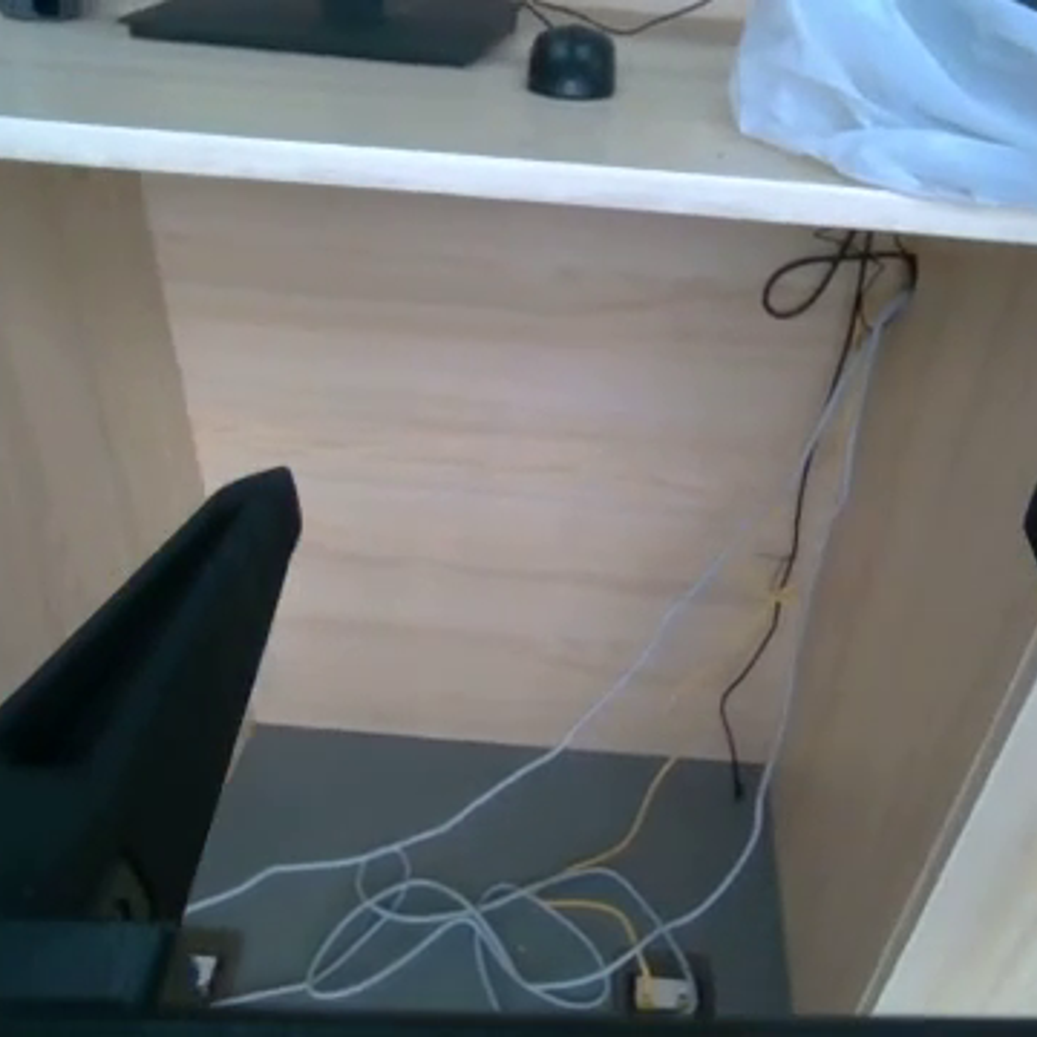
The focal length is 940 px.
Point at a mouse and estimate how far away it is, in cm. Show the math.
Position in the image: (574, 53)
Opposite edges: (531, 63), (614, 63)
Apparent span = 614 - 531 = 83 px
True span: about 4.8 cm
Depth = focal length * true span / apparent span = 940 * 4.8 / 83 = 54.4 cm
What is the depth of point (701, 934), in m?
1.142
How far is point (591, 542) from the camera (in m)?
1.125
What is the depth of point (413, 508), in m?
1.114
